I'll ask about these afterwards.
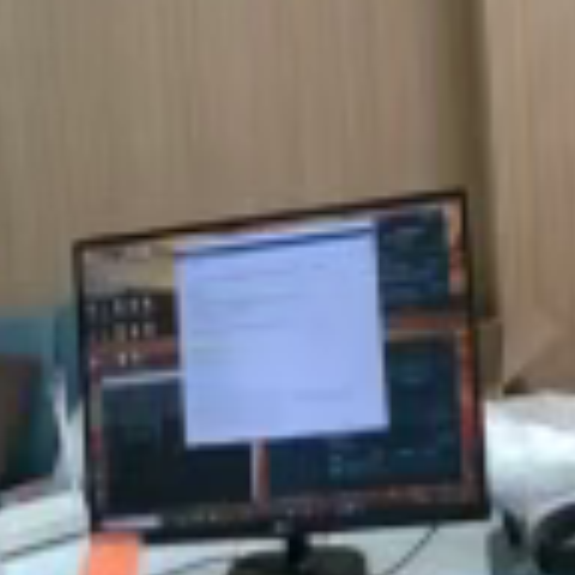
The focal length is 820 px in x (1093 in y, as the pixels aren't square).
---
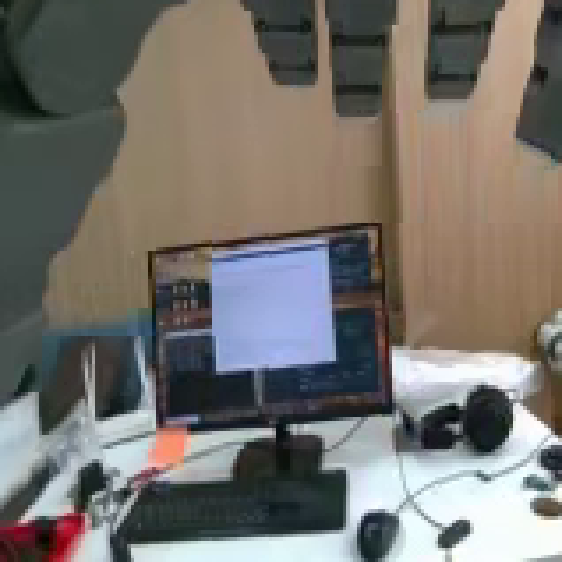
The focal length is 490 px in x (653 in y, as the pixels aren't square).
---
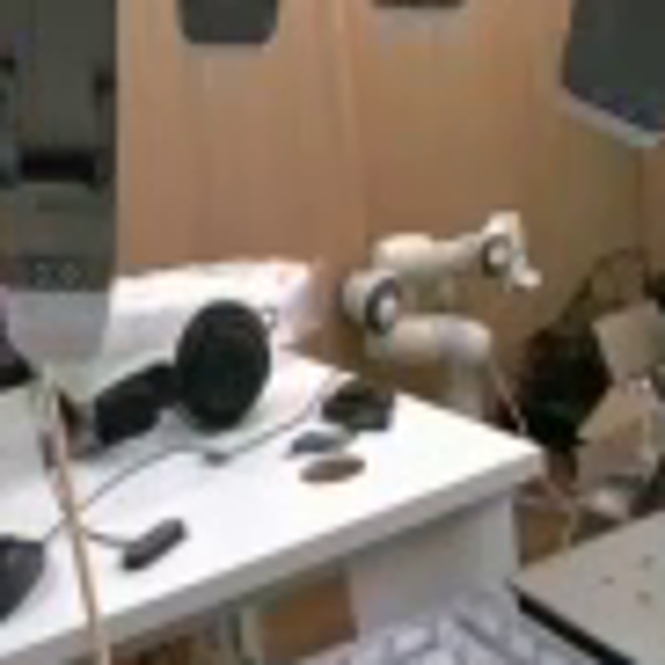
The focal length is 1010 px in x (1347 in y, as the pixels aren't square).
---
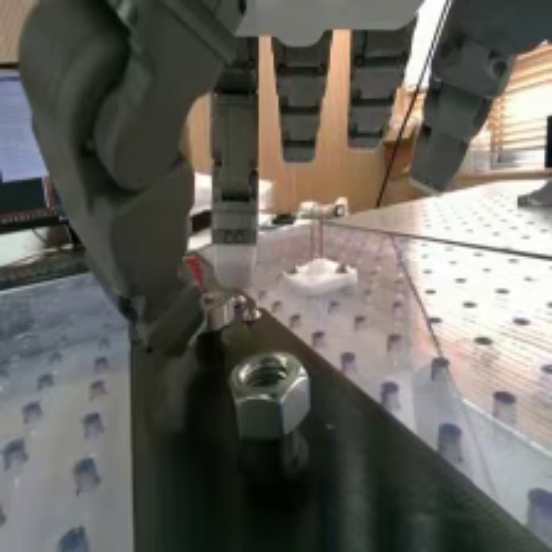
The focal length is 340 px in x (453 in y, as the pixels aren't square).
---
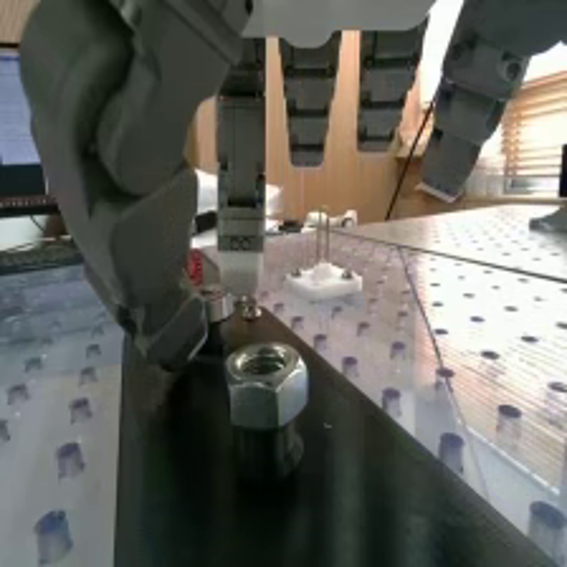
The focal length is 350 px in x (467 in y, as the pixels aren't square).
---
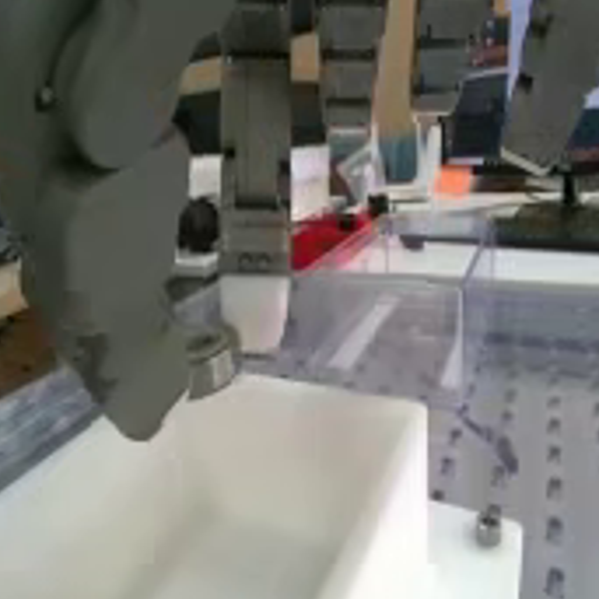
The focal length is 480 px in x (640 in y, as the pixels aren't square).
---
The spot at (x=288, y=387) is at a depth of 18.1 centimeters.
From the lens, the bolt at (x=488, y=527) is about 18.2 centimeters away.
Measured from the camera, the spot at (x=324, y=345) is 34.1 centimeters away.
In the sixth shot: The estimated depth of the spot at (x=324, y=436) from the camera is 17.5 centimeters.
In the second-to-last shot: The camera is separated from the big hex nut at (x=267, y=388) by 7.5 centimeters.
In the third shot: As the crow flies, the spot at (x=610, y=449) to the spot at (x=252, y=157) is 108.7 centimeters.
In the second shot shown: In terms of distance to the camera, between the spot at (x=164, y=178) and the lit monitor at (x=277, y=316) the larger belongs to the spot at (x=164, y=178).
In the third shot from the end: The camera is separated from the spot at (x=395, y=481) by 7.6 centimeters.
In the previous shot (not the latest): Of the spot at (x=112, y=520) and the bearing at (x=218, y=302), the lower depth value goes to the spot at (x=112, y=520).
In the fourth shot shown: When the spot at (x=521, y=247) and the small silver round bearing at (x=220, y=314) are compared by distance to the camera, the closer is the small silver round bearing at (x=220, y=314).
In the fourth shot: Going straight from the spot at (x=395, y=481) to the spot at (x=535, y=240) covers 25.6 centimeters.
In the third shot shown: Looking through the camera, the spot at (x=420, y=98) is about 301.4 centimeters away.
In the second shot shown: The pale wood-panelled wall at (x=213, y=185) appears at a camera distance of 270.2 centimeters.
